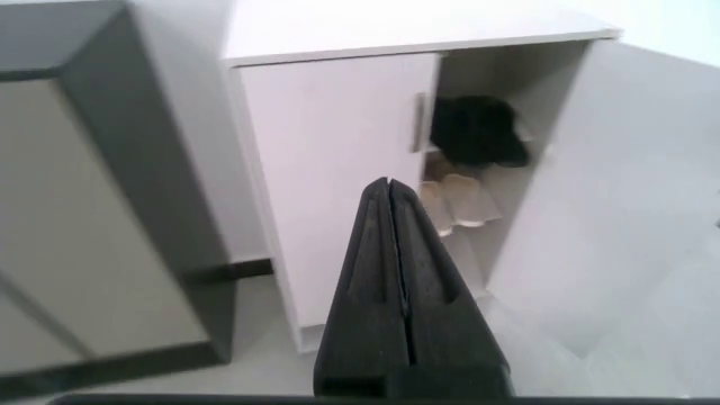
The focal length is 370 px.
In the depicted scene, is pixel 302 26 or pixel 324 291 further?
pixel 324 291

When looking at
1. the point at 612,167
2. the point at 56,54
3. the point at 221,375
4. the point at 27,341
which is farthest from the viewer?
the point at 221,375

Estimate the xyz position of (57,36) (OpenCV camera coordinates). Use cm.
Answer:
(-36.7, -20.8, 44.3)

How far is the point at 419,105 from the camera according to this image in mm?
457

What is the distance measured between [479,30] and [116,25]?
490 millimetres

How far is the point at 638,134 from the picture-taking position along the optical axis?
0.471m

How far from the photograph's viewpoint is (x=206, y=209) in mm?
818

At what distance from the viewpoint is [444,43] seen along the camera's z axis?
1.354 feet

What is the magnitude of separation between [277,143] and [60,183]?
0.279 m

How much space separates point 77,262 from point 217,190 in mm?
314

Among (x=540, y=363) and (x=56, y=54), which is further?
(x=540, y=363)

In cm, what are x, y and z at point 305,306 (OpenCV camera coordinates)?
(-10.7, 19.7, 72.9)

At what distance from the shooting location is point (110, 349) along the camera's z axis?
71.9cm

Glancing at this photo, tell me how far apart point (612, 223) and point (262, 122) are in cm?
52.5

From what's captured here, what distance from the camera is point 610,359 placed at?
0.851m

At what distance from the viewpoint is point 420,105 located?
456 mm

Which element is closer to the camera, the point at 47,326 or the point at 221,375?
the point at 47,326

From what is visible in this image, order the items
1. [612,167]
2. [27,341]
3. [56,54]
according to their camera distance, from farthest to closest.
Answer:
[27,341] > [612,167] > [56,54]

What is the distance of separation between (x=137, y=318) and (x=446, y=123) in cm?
65.2

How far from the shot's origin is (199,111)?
0.693 meters

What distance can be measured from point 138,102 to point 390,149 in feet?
1.276

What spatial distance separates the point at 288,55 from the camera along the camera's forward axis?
0.397 metres

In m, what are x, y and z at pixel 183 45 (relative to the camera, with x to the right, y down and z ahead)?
(-0.295, -0.273, 0.613)
